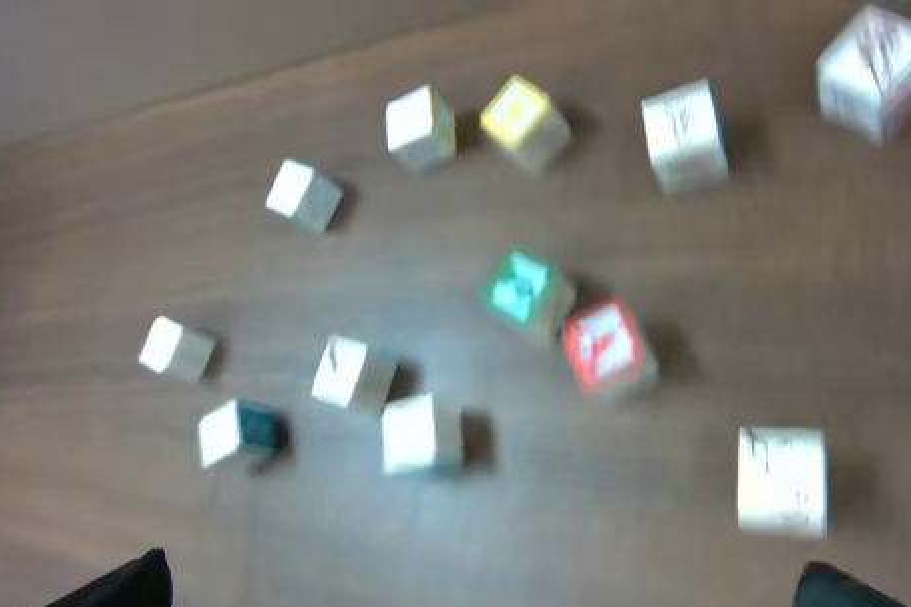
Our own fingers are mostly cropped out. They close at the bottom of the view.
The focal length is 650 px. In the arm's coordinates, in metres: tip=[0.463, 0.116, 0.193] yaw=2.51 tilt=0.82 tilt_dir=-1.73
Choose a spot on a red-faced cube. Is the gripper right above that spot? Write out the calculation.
Red-faced cube: pixel (607, 349)
Going straight down, the gripper lands at: (695, 563)
Error right in the image ≈ -0.024 m
Error up in the image ≈ 0.087 m
Image right, in the arm's axes = (cos(yaw), sin(yaw)) = (cos(2.51), sin(2.51)) = (-0.807, 0.590)
Image up, in the arm's axes = (-sin(yaw), cos(yaw)) = (-0.590, -0.807)
Move = error right × image right + error up × image up = -0.024 × (-0.807, 0.590) + 0.087 × (-0.590, -0.807) = (-0.032, -0.084) m
New position = tip + move = (0.463, 0.116) + (-0.032, -0.084) = (0.431, 0.032) m
Distance to move = √((-0.032)² + (-0.084)²) = 0.090 m
Lined up (within 0.02 m)? 0.090 ≥ 0.02, so no
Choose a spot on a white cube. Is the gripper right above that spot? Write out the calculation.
White cube: pixel (782, 478)
Going straight down, the gripper lands at: (695, 563)
Error right in the image ≈ 0.038 m
Error up in the image ≈ 0.030 m
Image right, in the arm's axes = (cos(yaw), sin(yaw)) = (cos(2.51), sin(2.51)) = (-0.807, 0.590)
Image up, in the arm's axes = (-sin(yaw), cos(yaw)) = (-0.590, -0.807)
Move = error right × image right + error up × image up = 0.038 × (-0.807, 0.590) + 0.030 × (-0.590, -0.807) = (-0.048, -0.002) m
New position = tip + move = (0.463, 0.116) + (-0.048, -0.002) = (0.415, 0.114) m
Distance to move = √((-0.048)² + (-0.002)²) = 0.048 m
Lined up (within 0.02 m)? 0.048 ≥ 0.02, so no
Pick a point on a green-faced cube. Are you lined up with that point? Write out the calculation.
Green-faced cube: pixel (528, 289)
Going straight down, the gripper lands at: (695, 563)
Error right in the image ≈ -0.061 m
Error up in the image ≈ 0.122 m
Image right, in the arm's axes = (cos(yaw), sin(yaw)) = (cos(2.51), sin(2.51)) = (-0.807, 0.590)
Image up, in the arm's axes = (-sin(yaw), cos(yaw)) = (-0.590, -0.807)
Move = error right × image right + error up × image up = -0.061 × (-0.807, 0.590) + 0.122 × (-0.590, -0.807) = (-0.023, -0.134) m
New position = tip + move = (0.463, 0.116) + (-0.023, -0.134) = (0.440, -0.018) m
Distance to move = √((-0.023)² + (-0.134)²) = 0.136 m
Lined up (within 0.02 m)? 0.136 ≥ 0.02, so no
